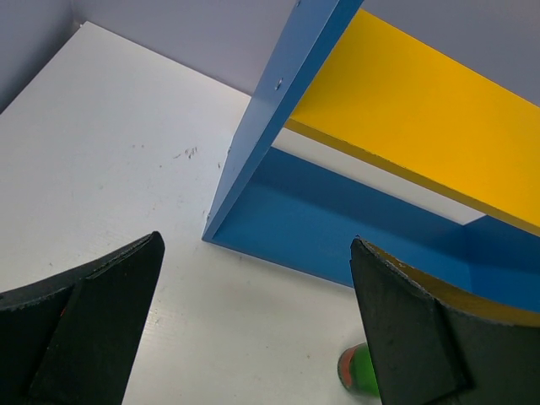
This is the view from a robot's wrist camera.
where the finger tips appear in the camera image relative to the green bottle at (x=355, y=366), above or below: above
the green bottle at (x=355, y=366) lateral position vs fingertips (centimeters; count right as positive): 11.6
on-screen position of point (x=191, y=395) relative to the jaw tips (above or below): below
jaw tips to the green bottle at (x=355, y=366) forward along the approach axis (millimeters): 27
